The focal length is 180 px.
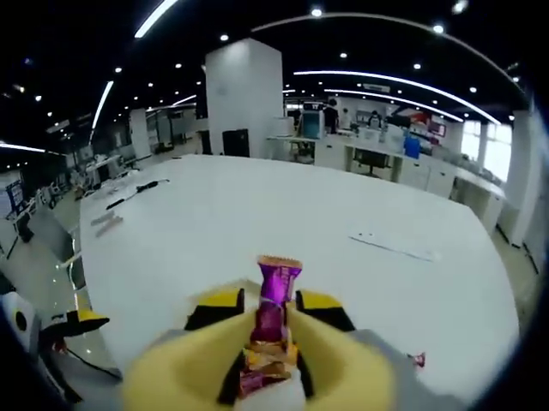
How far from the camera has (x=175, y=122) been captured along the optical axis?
5.101 metres

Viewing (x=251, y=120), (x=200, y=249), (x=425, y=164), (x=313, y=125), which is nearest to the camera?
(x=200, y=249)

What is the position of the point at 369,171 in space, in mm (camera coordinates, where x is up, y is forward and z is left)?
(667, 2883, -1750)

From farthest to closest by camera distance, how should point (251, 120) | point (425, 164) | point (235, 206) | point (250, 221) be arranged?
1. point (251, 120)
2. point (425, 164)
3. point (235, 206)
4. point (250, 221)

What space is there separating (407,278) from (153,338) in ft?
1.717

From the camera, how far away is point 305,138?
231.0cm

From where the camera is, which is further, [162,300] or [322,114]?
[322,114]

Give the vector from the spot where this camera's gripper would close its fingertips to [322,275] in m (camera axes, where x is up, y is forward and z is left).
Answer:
(-0.083, 0.220, -0.092)

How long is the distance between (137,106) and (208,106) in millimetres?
3587

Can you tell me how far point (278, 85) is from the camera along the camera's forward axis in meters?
2.834

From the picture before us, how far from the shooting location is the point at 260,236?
18.59 inches

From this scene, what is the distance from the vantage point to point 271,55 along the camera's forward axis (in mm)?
2410

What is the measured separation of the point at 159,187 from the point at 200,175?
251mm

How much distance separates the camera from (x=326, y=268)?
1.192 ft

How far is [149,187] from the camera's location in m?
0.845

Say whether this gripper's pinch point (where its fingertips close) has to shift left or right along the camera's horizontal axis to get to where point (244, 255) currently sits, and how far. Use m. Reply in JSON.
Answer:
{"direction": "left", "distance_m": 0.074}

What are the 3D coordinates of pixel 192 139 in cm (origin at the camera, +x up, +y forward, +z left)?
(230.5, 535.1, 265.7)

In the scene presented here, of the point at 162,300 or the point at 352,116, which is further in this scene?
the point at 352,116

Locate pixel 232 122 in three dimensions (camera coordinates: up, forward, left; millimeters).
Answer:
(1425, 2720, 647)

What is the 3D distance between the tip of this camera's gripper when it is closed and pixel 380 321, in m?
0.252

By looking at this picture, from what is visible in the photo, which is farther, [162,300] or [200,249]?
[200,249]

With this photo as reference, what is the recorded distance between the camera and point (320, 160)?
226.9cm

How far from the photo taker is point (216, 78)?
244.4 cm

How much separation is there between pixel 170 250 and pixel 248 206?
0.302 meters

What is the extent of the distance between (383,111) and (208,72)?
533.7cm

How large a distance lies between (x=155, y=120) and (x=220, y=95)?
374.6cm

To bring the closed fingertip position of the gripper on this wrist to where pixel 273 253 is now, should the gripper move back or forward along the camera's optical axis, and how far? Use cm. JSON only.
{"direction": "forward", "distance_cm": 28.5}
